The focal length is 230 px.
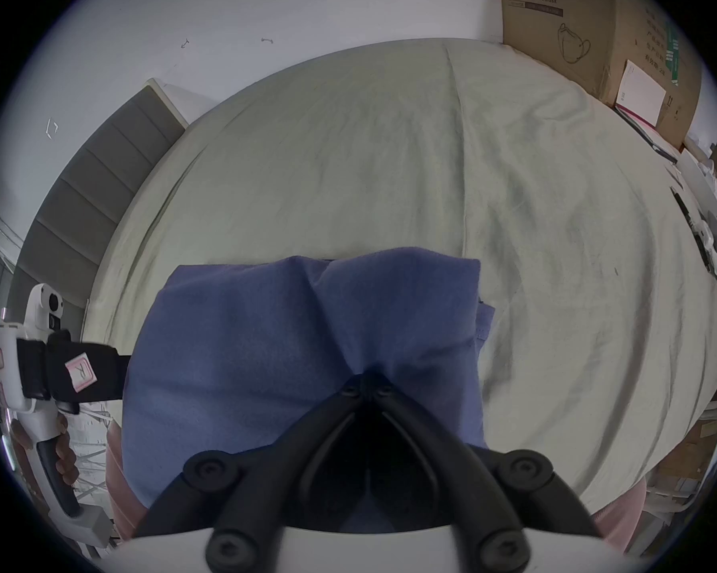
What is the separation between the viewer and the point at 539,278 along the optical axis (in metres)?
0.110

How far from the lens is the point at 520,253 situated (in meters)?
0.119

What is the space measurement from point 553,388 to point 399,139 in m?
0.234

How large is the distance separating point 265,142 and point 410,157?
219mm

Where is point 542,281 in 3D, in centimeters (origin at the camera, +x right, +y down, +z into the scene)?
(11.3, -0.3, 10.9)

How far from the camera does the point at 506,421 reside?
3.48 inches

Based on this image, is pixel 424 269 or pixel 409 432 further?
pixel 424 269

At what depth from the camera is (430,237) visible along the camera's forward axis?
14.0 cm

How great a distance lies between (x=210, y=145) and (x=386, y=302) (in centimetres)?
51.5

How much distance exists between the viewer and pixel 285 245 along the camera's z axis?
0.172 metres

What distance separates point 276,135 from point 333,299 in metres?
0.287

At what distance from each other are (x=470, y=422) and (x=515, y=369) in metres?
0.037

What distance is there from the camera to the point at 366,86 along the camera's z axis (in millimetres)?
273

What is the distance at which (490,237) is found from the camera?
129 millimetres

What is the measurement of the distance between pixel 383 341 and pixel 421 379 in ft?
0.087

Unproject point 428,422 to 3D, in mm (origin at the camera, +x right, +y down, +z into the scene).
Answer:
(23, 46, 65)

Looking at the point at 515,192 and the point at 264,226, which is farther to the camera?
the point at 264,226

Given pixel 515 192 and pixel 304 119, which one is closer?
pixel 515 192

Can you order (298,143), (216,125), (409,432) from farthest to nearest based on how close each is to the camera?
(216,125) → (298,143) → (409,432)

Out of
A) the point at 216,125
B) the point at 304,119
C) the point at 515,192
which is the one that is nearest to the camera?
the point at 515,192

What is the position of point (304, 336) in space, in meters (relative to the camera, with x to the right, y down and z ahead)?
(-0.031, 0.028, 0.125)

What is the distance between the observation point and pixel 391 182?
0.167 metres

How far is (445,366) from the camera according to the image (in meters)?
0.100
